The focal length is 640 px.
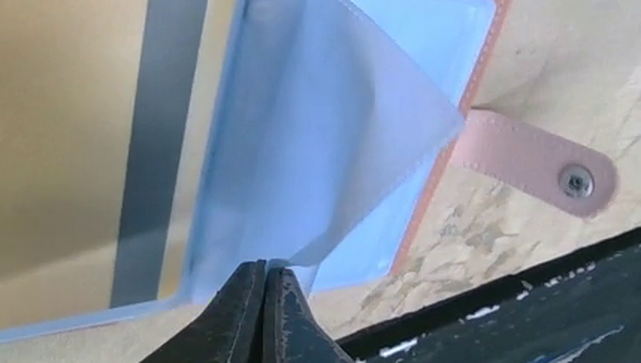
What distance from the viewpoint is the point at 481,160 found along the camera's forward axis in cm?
20.6

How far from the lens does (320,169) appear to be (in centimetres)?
15.7

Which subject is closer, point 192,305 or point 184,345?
point 184,345

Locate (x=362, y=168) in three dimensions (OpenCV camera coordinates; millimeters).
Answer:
(10, -3, 155)

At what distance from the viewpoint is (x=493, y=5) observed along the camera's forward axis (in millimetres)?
186

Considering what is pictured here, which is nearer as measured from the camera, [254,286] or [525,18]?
[254,286]

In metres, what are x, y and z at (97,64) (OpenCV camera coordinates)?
(-0.047, -0.025, 0.134)

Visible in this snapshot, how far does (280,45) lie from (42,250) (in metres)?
0.075

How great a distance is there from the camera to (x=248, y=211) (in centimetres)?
16.6

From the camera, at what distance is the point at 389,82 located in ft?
0.500

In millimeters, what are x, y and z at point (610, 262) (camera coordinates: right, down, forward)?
(144, 40, 323)

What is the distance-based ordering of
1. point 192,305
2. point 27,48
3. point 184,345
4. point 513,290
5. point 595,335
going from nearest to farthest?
point 184,345
point 27,48
point 192,305
point 513,290
point 595,335

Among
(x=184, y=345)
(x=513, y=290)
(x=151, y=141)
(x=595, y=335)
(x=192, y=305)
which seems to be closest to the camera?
(x=184, y=345)

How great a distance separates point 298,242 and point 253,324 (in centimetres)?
6.0

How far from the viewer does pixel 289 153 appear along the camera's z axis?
0.157m

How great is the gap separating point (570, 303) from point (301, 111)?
0.228 meters

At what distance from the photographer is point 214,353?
91mm

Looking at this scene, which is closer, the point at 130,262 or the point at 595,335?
the point at 130,262

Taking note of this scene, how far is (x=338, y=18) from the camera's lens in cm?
14.8

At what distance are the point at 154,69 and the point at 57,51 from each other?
0.069 ft

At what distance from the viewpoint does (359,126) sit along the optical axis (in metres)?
0.153

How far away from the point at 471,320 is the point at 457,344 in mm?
13

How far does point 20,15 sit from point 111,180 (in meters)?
0.045
